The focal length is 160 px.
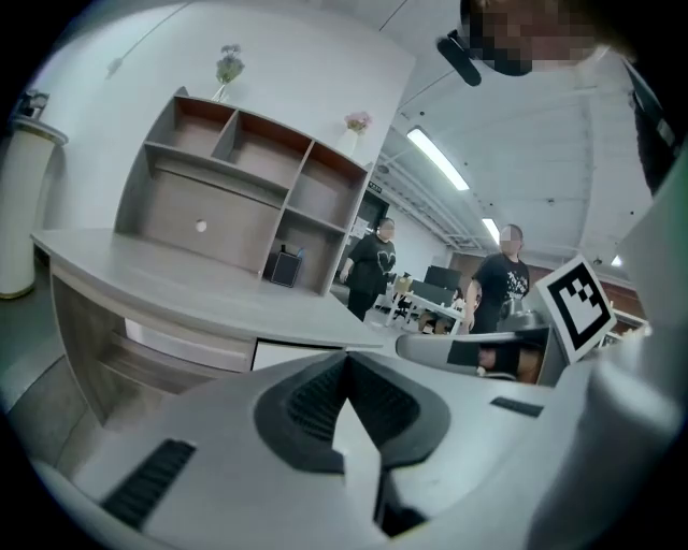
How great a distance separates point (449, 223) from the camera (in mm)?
2508

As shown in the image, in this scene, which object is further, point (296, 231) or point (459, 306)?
point (459, 306)

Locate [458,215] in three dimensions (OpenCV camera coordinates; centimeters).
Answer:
(184.2, -100.0, 223.6)

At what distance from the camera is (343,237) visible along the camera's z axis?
0.428 meters

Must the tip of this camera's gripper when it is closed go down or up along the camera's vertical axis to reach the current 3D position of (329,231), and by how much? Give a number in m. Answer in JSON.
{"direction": "up", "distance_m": 0.185}

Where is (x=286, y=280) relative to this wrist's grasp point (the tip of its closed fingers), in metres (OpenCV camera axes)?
(-0.154, -0.043, 0.282)

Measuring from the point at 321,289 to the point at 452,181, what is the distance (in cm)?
161.3

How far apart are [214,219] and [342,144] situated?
1.349 feet

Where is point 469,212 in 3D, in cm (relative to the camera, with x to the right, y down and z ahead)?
(188.0, -98.1, 201.5)

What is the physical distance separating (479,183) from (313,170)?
2026 mm

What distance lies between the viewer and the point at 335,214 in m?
0.480

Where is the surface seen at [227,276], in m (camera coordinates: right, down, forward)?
(-0.240, 0.000, 0.289)

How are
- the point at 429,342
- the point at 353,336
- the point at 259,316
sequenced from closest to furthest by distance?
the point at 429,342 → the point at 259,316 → the point at 353,336

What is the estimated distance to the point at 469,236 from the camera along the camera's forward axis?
262.4 centimetres

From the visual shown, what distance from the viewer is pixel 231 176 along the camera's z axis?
32.0 cm

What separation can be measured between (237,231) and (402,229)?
294.6 centimetres

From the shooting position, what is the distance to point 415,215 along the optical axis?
103.80 inches

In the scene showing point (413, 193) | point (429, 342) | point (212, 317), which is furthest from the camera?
point (413, 193)

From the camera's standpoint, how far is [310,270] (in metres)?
0.484

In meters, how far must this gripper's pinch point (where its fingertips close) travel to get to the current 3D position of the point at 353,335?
0.149

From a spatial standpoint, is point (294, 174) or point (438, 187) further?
point (438, 187)

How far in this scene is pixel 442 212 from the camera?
7.485 ft

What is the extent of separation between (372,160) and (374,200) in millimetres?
2348

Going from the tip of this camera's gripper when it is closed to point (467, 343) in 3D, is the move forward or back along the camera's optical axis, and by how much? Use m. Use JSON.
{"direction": "back", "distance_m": 0.042}

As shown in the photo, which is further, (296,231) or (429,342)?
(296,231)

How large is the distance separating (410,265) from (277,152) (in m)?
3.107

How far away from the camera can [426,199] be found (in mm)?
2073
